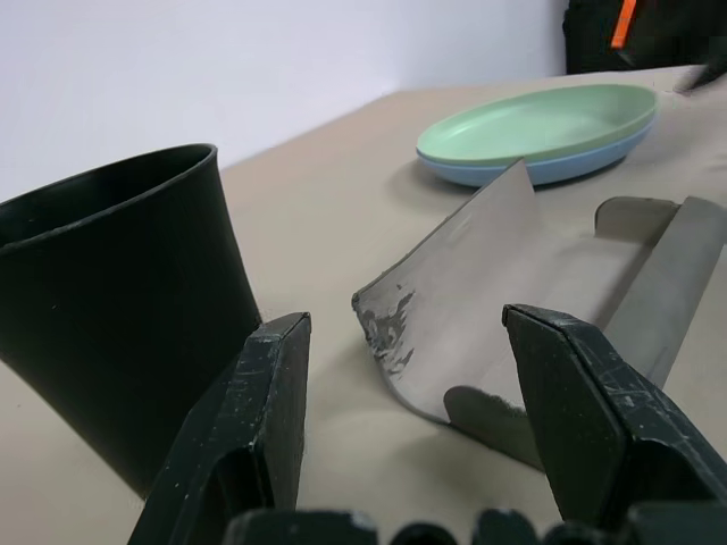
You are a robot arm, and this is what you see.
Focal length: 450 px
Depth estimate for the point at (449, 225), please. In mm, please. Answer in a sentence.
Judging by eye, the point at (449, 225) is 218 mm from the camera.
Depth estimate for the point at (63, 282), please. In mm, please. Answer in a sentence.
Judging by eye, the point at (63, 282) is 108 mm from the camera.
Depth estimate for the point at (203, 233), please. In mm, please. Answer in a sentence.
Judging by eye, the point at (203, 233) is 138 mm from the camera.
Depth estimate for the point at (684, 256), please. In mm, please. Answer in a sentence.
Judging by eye, the point at (684, 256) is 191 mm from the camera.
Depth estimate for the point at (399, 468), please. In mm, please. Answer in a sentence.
Judging by eye, the point at (399, 468) is 166 mm from the camera.
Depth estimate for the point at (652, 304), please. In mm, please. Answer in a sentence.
Judging by eye, the point at (652, 304) is 168 mm from the camera.
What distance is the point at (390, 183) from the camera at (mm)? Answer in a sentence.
The distance from the camera to the point at (390, 183) comes out to 445 mm.
